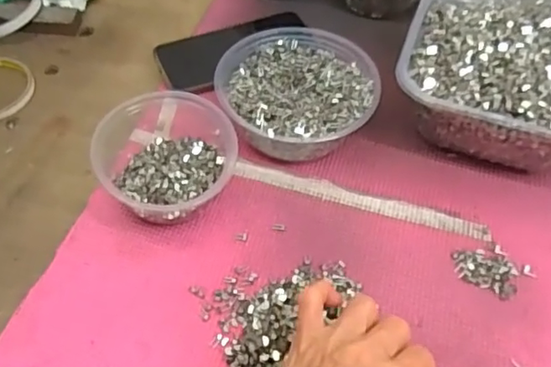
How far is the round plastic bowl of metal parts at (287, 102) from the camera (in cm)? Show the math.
Edges: (214, 90), (381, 90)
True size: about 15.0 cm
Apparent size = 381 - 214 = 167 px
Focal length: about 570 px
Distance from the camera = focal length * true size / apparent size = 570 * 15.0 / 167 = 51.2 cm
